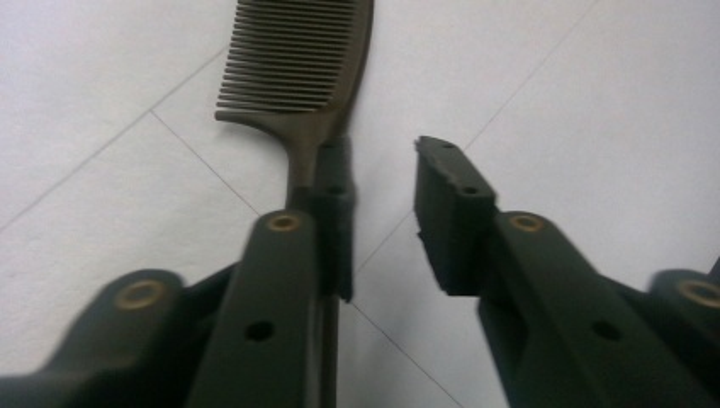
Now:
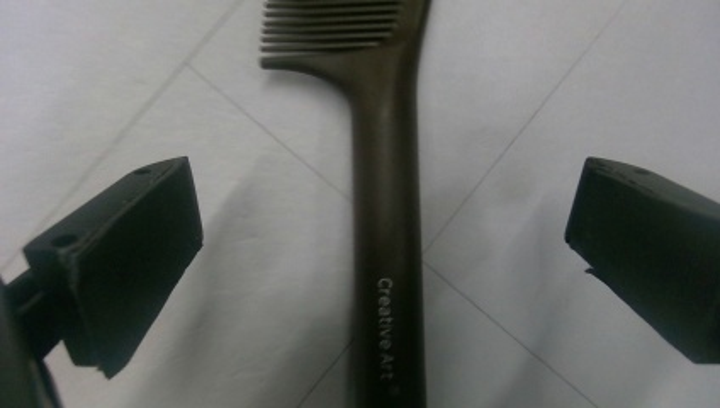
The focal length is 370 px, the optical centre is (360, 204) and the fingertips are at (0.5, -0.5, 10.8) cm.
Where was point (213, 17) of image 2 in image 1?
[179, 75]
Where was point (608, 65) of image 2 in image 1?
[499, 142]
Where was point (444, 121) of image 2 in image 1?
[366, 176]
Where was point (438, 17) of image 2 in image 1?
[368, 94]
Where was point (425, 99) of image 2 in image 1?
[352, 157]
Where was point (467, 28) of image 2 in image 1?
[390, 104]
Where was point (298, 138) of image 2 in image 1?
[241, 181]
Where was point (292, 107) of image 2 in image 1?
[240, 155]
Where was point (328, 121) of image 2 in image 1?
[269, 169]
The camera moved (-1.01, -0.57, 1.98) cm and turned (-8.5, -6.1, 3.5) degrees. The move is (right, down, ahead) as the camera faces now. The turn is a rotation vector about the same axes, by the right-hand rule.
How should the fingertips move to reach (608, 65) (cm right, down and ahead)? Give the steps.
Same point in image 1: (499, 142)
Lens distortion: small
Corrected for the turn = (499, 142) rotated by (8.5, 6.1, -3.5) degrees = (547, 69)
Parallax in x = 547 - 608 = -61 px
Pixels from centre = 547 - 360 = 187 px
Depth = (focal length · move right - pixels from centre · move ahead) / parallax = (370 · (-1.01) - 187 · 1.98) / (-61) = (-373.7 - 370.26) / (-61) = -743.96 / (-61) = 12.2 cm
Right of the camera = (x - centre x) · depth / focal length = (608 - 360) · 12.2 / 370 = 8.2 cm
Down from the camera = (y - centre y) · depth / focal length = (65 - 204) · 12.2 / 370 = -4.6 cm
From the fingertips = (right, down, depth) - fingertips = (8.2, -4.6, 12.2) - (0.5, -0.5, 10.8) = (7.7, -4.1, 1.4) cm
Would the fingertips close on that exact spot? no
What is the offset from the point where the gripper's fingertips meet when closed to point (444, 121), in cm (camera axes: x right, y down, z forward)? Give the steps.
Same point in image 1: (366, 176)
Lens distortion: small
Corrected for the turn = (366, 176) rotated by (8.5, 6.1, -3.5) degrees = (403, 118)
Parallax in x = 403 - 444 = -41 px
Pixels from centre = 403 - 360 = 43 px
Depth = (focal length · move right - pixels from centre · move ahead) / parallax = (370 · (-1.01) - 43 · 1.98) / (-41) = (-373.7 - 85.14) / (-41) = -458.84 / (-41) = 11.2 cm
Right of the camera = (x - centre x) · depth / focal length = (444 - 360) · 11.2 / 370 = 2.5 cm
Down from the camera = (y - centre y) · depth / focal length = (121 - 204) · 11.2 / 370 = -2.5 cm
From the fingertips = (right, down, depth) - fingertips = (2.5, -2.5, 11.2) - (0.5, -0.5, 10.8) = (2.0, -2.0, 0.4) cm
Would the fingertips close on that exact spot? no
